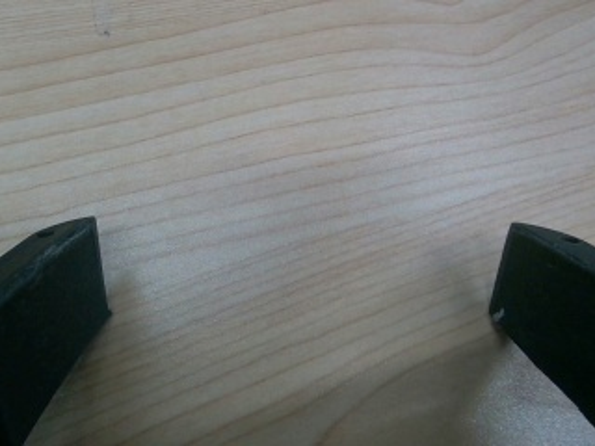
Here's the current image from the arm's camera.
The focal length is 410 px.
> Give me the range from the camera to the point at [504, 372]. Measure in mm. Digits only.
115
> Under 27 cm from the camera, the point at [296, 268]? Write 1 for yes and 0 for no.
1
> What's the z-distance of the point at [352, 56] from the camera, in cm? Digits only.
14.5
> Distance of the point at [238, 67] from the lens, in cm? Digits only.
13.7
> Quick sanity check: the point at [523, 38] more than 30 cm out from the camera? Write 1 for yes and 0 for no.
0
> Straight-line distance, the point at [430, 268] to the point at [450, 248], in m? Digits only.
0.010
